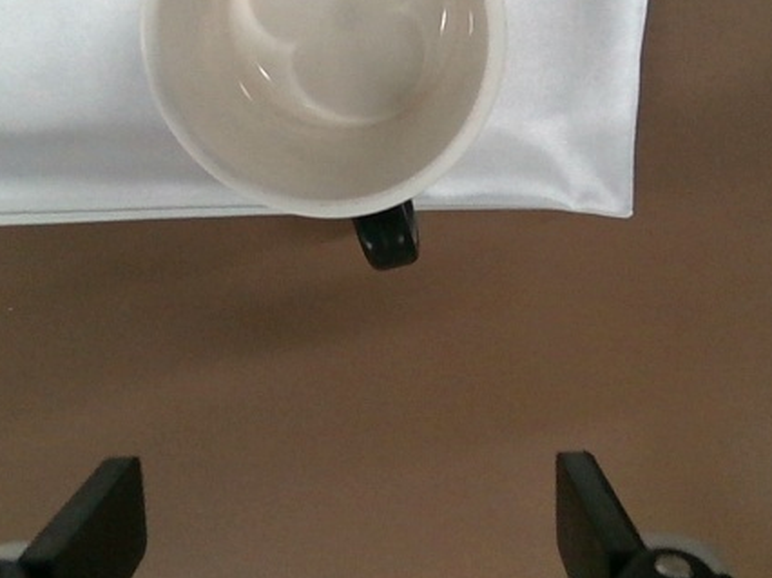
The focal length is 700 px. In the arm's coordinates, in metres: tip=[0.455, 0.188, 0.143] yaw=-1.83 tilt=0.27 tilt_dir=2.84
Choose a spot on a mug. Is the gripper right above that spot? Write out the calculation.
Mug: at (323, 17)
Going straight down, the gripper lands at: (370, 229)
Error right in the picture: about -0.015 m
Error up in the picture: about 0.087 m
Picture right, in the arm's axes = (cos(yaw), sin(yaw)) = (cos(-1.83), sin(-1.83)) = (-0.256, -0.967)
Picture up, in the arm's axes = (-sin(yaw), cos(yaw)) = (0.967, -0.256)
Move = error right * picture right + error up * picture up = -0.015 * (-0.256, -0.967) + 0.087 * (0.967, -0.256) = (0.088, -0.008) m
Goal = tip + move = (0.455, 0.188) + (0.088, -0.008) = (0.543, 0.180) m
Length of the move = sqrt(0.088^2 + (-0.008)^2) = 0.088 m
Lined up (within 0.02 m)? 0.088 >= 0.02, so no
